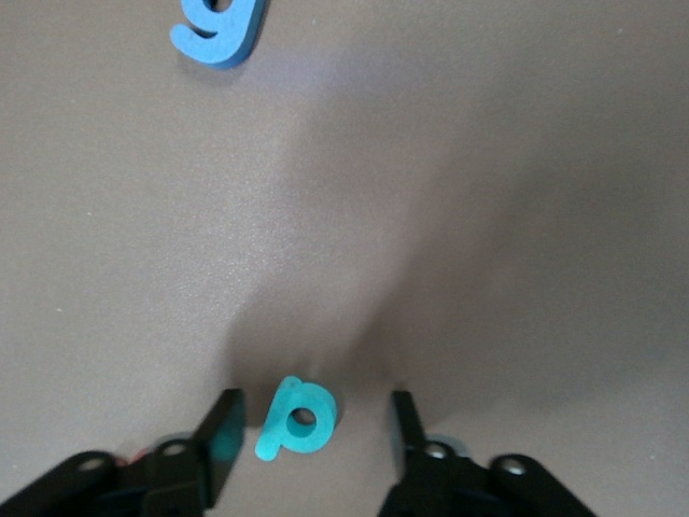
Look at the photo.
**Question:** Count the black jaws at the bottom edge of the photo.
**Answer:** There are two black jaws.

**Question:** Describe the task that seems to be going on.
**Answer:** A gripper seems to be about to pick up a turquoise letter from a flat surface.

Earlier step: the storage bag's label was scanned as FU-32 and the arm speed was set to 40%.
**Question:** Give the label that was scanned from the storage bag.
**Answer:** FU-32

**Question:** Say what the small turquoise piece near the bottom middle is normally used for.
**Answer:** Learning letters and spelling

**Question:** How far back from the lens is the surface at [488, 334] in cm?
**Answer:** Approximately 14.8 cm.

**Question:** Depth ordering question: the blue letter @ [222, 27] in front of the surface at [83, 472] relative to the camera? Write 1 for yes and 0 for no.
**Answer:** 0

